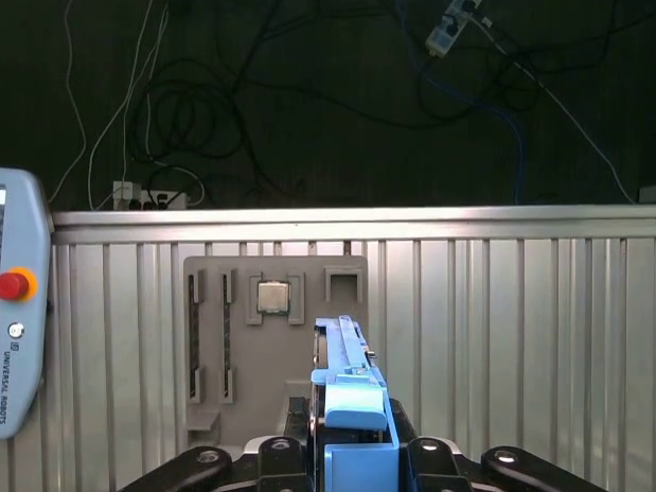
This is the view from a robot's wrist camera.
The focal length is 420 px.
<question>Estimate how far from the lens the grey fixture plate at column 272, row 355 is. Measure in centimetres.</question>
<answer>The range from the camera to the grey fixture plate at column 272, row 355 is 47.2 cm.</answer>
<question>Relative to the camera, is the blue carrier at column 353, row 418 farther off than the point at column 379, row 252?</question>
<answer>no</answer>
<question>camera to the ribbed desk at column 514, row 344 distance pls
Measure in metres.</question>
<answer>Relative to the camera, the ribbed desk at column 514, row 344 sits at a depth of 0.486 m.</answer>
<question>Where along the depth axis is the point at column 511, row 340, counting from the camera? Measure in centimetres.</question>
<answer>The point at column 511, row 340 sits 48.6 cm from the camera.</answer>
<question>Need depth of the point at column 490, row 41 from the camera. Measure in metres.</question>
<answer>The estimated depth of the point at column 490, row 41 from the camera is 1.324 m.</answer>
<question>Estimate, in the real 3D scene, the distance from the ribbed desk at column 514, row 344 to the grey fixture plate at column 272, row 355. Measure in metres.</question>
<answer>From the ribbed desk at column 514, row 344 to the grey fixture plate at column 272, row 355 it is 0.280 m.</answer>
